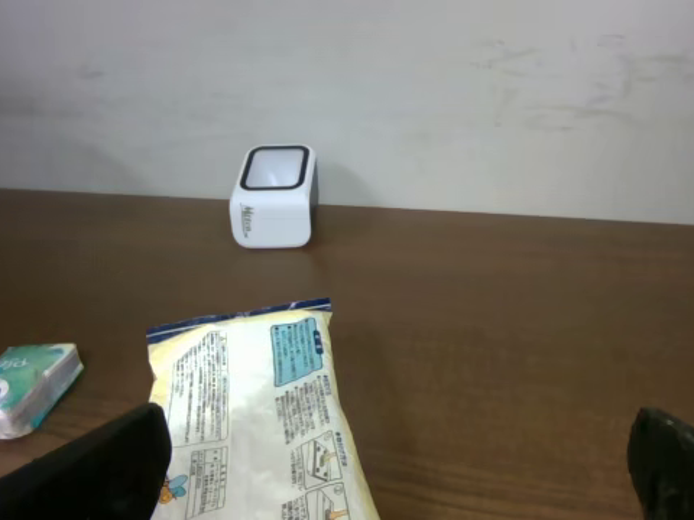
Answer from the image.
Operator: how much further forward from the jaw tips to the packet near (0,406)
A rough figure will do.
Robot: Measured along the approach axis, the fingertips are short of the packet near (0,406) by 15 centimetres.
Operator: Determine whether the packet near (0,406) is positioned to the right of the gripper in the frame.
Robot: No.
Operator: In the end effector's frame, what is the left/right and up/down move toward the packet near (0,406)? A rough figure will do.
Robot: The sideways and vertical offset from the gripper's axis to the packet near (0,406) is 25 centimetres left and 13 centimetres down.
